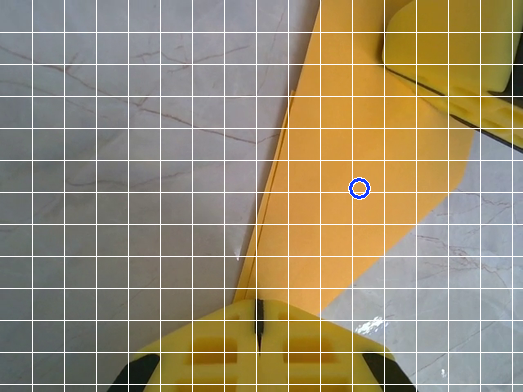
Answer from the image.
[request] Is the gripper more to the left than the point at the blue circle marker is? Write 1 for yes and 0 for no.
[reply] 1
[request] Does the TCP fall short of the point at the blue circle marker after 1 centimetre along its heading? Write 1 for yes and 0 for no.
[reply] 1
